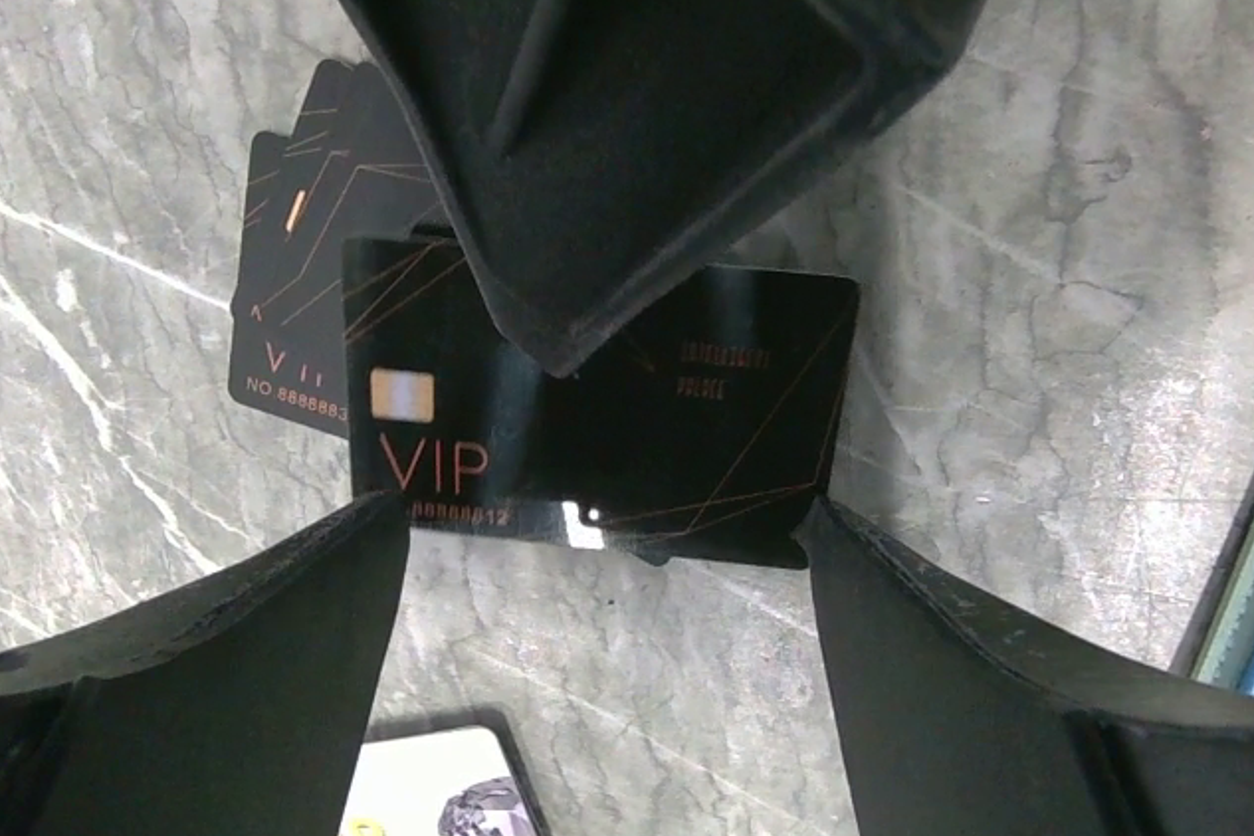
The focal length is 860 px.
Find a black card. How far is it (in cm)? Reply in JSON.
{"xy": [656, 458], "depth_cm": 14.6}
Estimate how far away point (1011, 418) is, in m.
0.14
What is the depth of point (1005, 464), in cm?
14.3
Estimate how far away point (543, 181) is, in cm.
9.0
